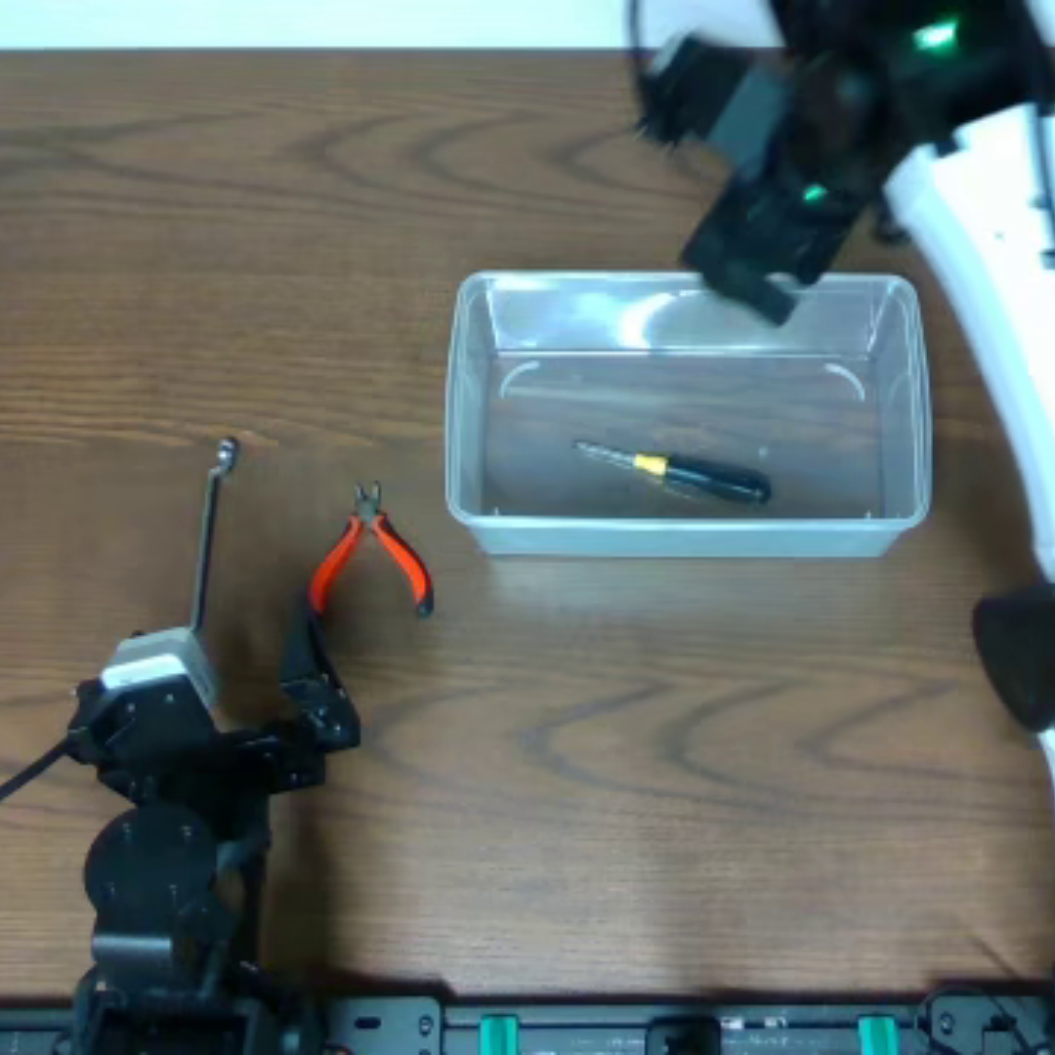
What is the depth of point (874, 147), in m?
0.55
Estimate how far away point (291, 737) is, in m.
0.70
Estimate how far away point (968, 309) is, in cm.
54.3
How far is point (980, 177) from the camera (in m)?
0.51
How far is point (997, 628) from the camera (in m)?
0.58
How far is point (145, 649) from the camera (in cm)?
76.6
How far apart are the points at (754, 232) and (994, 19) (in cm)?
19.1
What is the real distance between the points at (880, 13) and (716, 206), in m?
0.18
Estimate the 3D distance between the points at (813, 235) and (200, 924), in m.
0.45
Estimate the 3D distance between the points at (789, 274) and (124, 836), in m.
0.42
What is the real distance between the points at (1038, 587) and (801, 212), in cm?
22.7
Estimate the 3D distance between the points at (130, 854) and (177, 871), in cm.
2.3
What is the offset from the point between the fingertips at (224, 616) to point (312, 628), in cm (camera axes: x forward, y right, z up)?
-1.2, 5.3, -0.6
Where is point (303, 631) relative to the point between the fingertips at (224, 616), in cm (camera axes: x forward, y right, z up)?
-3.9, 5.4, -0.5
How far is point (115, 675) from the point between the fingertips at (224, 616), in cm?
6.7
